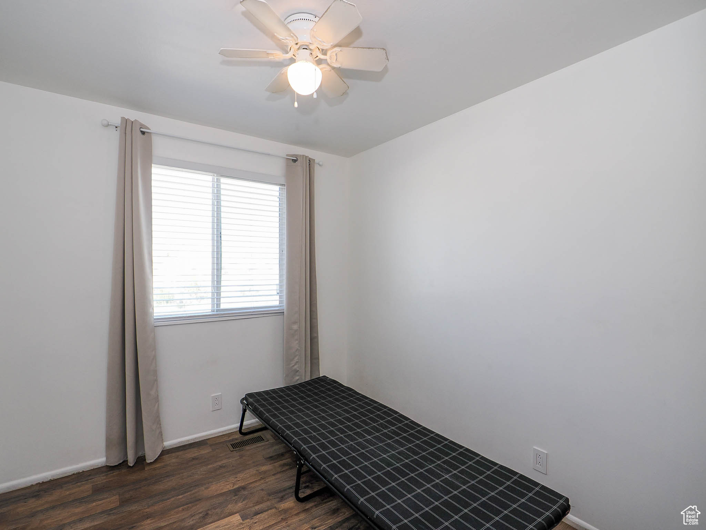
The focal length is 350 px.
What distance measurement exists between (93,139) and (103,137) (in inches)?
2.5

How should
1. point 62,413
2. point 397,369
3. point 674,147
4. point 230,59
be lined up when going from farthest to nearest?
point 397,369 > point 62,413 > point 230,59 > point 674,147

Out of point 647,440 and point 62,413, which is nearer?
point 647,440

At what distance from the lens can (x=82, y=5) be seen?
5.11 ft

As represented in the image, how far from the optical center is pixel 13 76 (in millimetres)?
2146

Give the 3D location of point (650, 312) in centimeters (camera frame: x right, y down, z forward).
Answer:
(144, 23, 170)

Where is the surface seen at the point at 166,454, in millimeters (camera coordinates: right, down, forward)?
(-1397, 1423, 2629)

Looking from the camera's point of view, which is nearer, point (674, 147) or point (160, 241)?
point (674, 147)

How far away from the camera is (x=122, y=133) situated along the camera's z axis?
2.51m

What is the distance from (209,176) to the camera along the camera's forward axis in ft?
9.72

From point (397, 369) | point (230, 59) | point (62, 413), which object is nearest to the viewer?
point (230, 59)

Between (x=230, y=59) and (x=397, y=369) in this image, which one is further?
(x=397, y=369)

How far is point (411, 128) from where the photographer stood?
2953 millimetres

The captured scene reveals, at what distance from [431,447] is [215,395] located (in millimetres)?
1837

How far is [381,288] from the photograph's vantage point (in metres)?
3.32

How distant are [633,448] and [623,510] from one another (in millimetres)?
322

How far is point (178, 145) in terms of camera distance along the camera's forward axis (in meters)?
2.81

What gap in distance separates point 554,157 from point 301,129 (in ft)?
6.34

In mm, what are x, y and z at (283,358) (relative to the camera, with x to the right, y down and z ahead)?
(-656, 876, 3295)

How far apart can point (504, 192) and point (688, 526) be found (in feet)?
6.14

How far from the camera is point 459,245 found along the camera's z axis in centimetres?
259

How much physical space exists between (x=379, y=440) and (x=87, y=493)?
1826 millimetres

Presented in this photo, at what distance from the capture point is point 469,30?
1.72m
